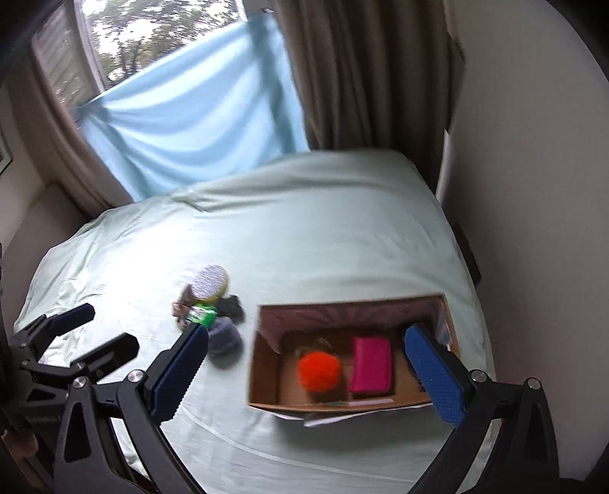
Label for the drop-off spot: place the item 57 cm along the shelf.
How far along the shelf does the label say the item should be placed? The label says it should be placed 57 cm along the shelf.
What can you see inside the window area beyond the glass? Tree foliage and bright sky
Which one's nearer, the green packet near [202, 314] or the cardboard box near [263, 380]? the cardboard box
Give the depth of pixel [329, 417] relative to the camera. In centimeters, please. about 25.3 centimeters
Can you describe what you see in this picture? Black gripper arms with blue pads reach over a bed with a pale sheet, where a cardboard box holds a fuzzy orange ball and a bright pink item, a small pile of objects lies to the left, and a light blue cloth hangs by a window behind.
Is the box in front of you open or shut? Open
